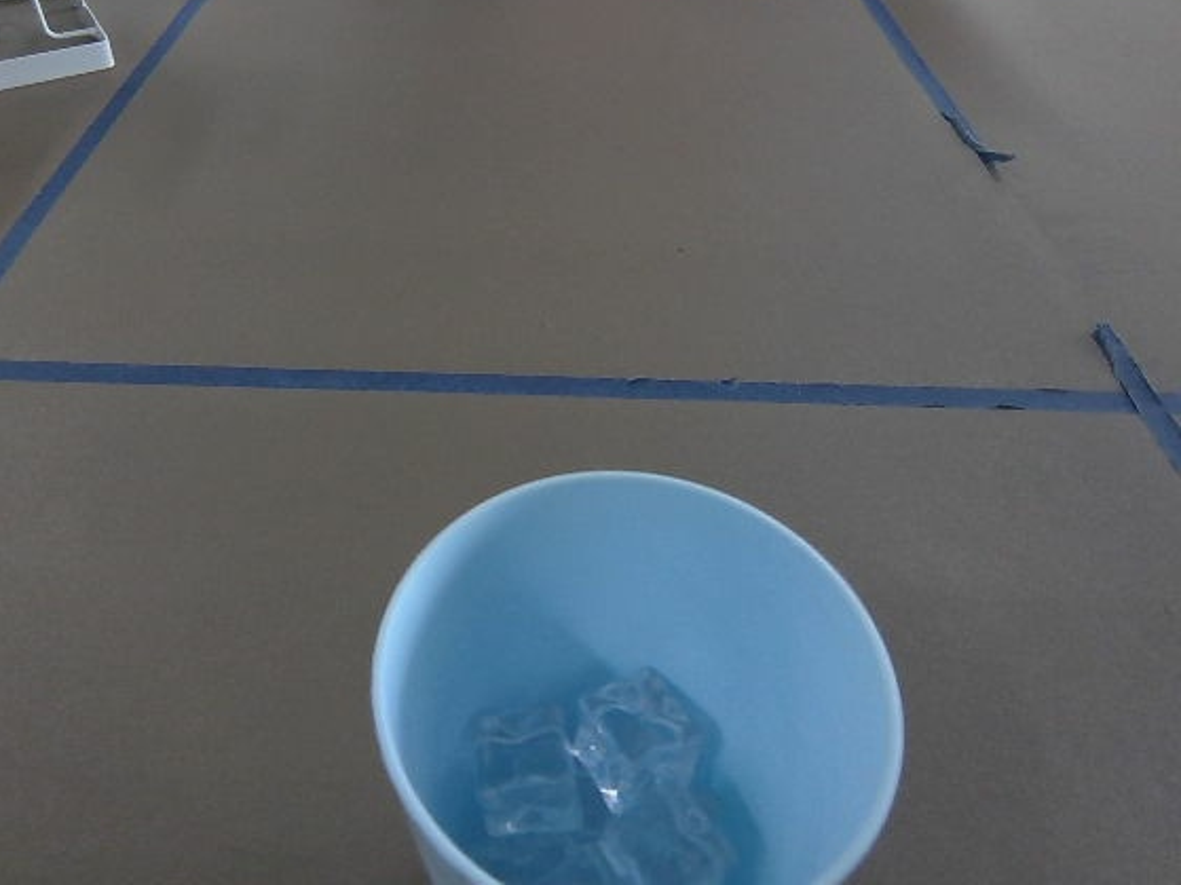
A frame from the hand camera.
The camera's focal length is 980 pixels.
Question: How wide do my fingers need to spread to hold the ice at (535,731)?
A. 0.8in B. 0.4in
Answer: A

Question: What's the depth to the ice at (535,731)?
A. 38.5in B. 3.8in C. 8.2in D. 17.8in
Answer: C

